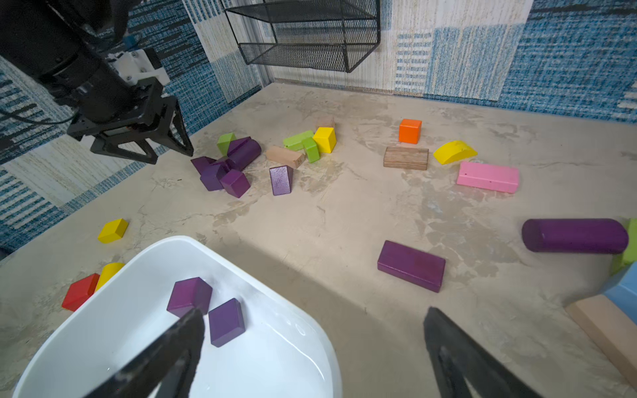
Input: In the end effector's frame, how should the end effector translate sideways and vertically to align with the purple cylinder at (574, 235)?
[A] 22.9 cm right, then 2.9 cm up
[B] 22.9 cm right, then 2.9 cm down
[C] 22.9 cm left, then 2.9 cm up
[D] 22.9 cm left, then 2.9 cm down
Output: B
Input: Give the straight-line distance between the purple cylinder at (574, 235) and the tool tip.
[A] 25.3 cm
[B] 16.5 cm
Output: A
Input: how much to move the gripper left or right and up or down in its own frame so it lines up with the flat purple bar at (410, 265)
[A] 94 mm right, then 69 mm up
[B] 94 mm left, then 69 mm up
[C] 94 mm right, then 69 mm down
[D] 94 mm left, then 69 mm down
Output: C
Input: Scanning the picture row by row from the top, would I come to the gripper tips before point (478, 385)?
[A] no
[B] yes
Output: B
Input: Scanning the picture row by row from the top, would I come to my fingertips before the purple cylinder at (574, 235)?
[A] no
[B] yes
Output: A
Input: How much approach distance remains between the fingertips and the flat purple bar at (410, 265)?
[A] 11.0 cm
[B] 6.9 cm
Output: A
